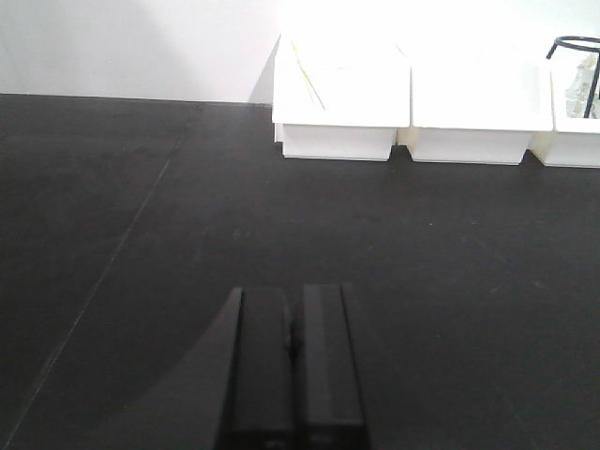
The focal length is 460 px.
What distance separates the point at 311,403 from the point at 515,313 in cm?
31.9

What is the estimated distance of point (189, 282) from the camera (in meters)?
0.362

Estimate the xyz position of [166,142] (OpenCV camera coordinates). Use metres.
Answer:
(-0.162, -0.080, 0.599)

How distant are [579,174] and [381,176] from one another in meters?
0.235

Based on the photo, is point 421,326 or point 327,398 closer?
point 327,398

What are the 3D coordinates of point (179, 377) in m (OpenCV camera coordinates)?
(-0.019, 0.029, 0.078)

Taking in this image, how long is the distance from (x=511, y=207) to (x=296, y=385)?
0.453m

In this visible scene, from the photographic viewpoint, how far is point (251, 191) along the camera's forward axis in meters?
0.489

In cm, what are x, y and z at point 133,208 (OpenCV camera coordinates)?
(-15.5, 0.4, 45.5)

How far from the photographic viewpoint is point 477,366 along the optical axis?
0.303 m

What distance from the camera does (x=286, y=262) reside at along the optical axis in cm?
38.6

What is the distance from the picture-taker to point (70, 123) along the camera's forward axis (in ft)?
2.111

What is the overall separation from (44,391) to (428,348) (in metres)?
0.242

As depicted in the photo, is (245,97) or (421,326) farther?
(245,97)

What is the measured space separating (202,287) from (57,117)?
0.445 m

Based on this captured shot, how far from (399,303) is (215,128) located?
39.0 cm

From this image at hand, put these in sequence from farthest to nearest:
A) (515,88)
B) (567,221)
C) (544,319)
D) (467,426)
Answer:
(515,88) > (567,221) > (544,319) > (467,426)

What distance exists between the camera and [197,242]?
1.342ft

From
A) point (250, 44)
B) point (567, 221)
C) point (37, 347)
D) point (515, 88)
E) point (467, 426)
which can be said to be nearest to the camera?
point (467, 426)

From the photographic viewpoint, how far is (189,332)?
31.8cm

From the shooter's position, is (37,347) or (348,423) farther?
(37,347)

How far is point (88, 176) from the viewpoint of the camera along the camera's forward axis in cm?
51.1

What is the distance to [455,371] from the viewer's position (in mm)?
298
